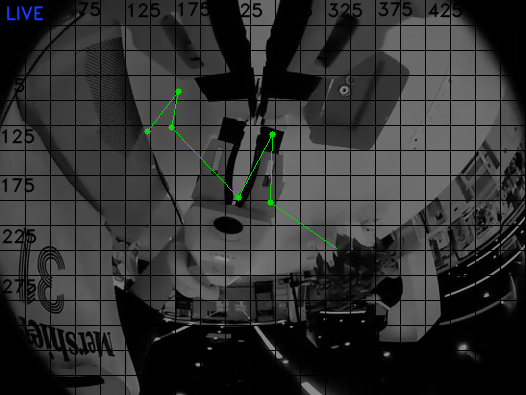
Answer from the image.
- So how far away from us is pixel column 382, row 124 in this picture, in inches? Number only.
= 8.2
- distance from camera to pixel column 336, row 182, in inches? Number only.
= 16.6
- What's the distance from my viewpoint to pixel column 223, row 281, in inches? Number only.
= 5.0
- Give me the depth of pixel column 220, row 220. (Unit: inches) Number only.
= 5.2
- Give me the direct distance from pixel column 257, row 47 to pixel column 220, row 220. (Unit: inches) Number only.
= 8.4
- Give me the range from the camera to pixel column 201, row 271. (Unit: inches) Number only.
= 4.9
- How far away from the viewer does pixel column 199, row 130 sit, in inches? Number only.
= 10.6
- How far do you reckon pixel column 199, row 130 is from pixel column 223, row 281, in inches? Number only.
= 9.5
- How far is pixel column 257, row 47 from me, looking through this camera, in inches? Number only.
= 6.4
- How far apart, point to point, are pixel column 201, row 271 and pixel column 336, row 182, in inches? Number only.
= 15.7
